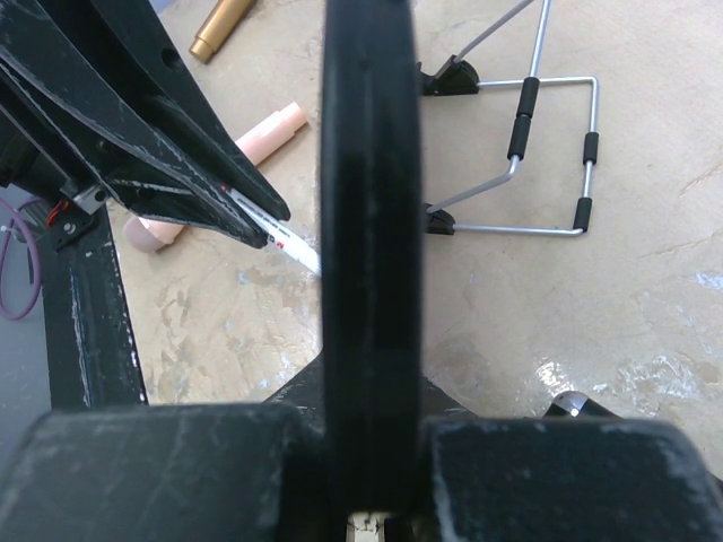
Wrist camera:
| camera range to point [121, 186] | 0.210 metres |
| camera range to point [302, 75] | 0.525 metres |
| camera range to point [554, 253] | 0.341 metres |
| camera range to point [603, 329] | 0.310 metres |
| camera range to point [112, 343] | 0.479 metres |
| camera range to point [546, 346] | 0.320 metres |
